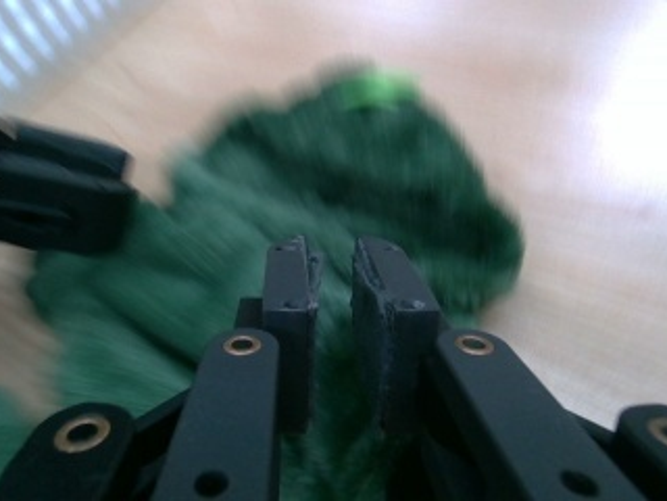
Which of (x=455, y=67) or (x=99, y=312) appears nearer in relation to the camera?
(x=99, y=312)

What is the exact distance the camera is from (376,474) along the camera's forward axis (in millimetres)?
102

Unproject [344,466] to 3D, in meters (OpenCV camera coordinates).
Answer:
(0.002, 0.051, 0.107)

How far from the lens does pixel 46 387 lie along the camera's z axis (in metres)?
0.16

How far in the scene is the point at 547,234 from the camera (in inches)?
6.68

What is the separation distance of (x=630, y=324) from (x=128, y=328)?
6.57 inches

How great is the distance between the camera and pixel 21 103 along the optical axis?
0.26 m

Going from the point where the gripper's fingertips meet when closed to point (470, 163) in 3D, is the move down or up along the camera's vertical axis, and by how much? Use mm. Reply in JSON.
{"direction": "up", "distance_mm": 37}

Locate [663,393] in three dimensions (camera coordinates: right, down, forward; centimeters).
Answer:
(9.4, 4.1, 13.7)

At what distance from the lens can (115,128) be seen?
0.24m

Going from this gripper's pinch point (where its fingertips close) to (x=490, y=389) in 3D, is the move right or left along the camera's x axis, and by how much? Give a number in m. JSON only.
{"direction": "right", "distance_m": 0.022}

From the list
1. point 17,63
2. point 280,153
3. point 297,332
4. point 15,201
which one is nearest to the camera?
point 297,332

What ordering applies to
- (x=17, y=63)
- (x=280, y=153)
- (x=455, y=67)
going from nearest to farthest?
(x=280, y=153), (x=455, y=67), (x=17, y=63)

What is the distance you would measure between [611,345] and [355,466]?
9.2 cm

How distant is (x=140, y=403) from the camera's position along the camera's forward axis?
0.439 ft

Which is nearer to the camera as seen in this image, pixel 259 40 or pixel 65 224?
pixel 65 224

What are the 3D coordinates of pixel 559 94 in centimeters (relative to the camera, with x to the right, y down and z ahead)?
(9.9, -6.9, 20.8)

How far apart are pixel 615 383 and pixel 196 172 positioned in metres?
0.17

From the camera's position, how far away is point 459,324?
0.14 m

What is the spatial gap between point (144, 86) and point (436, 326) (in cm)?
24.8

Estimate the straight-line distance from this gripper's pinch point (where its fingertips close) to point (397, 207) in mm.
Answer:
60

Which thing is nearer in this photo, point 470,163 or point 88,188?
point 88,188

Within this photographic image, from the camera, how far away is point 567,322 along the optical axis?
151 mm

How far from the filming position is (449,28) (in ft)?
0.81

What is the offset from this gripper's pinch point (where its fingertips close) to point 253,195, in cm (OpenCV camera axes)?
(-3.2, -2.9, 6.8)

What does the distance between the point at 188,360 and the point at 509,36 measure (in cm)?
21.8

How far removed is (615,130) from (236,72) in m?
0.19
